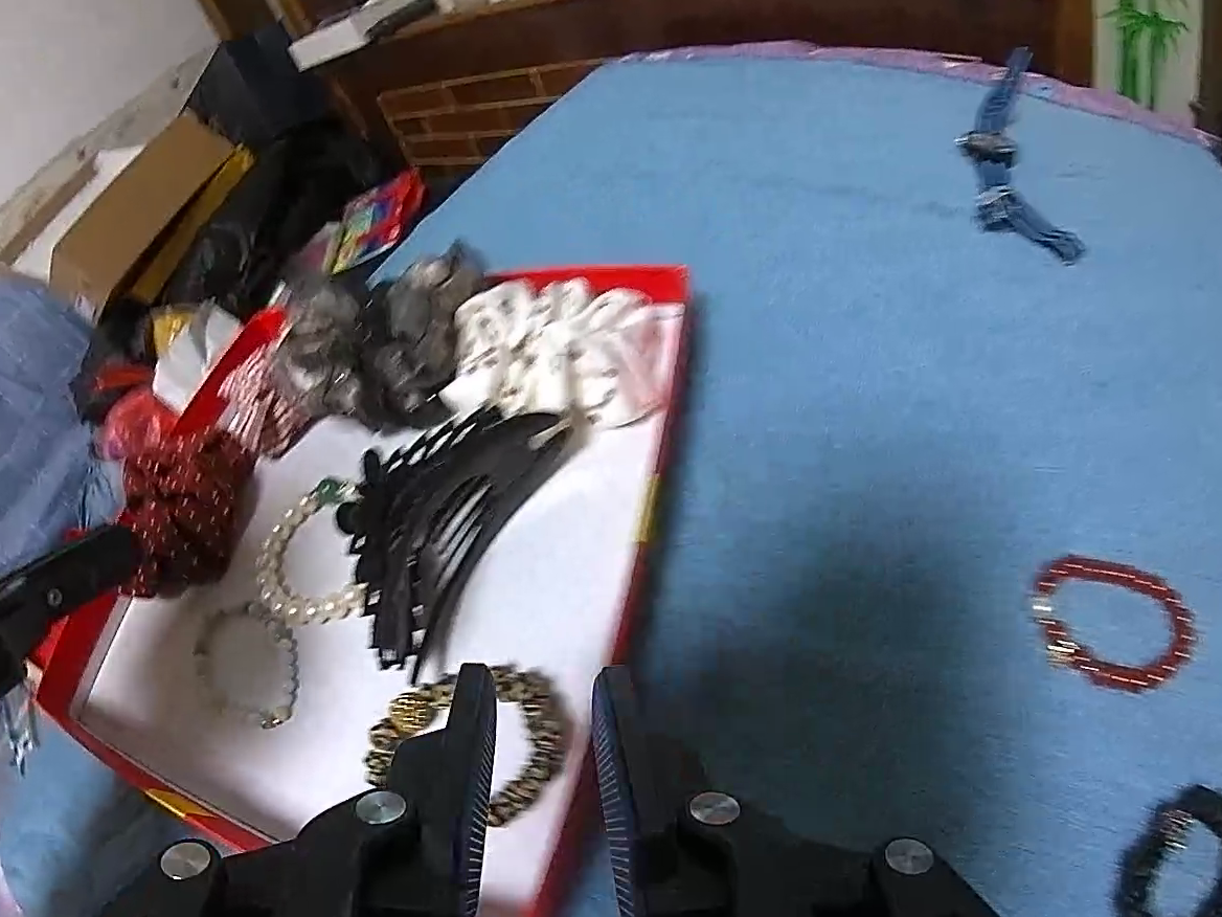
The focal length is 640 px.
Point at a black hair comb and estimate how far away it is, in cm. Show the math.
Position in the image: (446, 497)
Endpoints: (362, 464), (485, 549)
Span in pixels = sqrt((485 - 362)^2 + (549 - 464)^2) = 150 px
True span ≈ 5.4 cm
Depth = focal length * true span / span in pixels = 640 * 5.4 / 150 = 23.0 cm
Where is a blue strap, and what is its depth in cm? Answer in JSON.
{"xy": [994, 169], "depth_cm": 28.2}
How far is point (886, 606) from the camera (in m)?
0.181
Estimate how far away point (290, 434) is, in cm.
30.4
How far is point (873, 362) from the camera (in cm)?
23.6
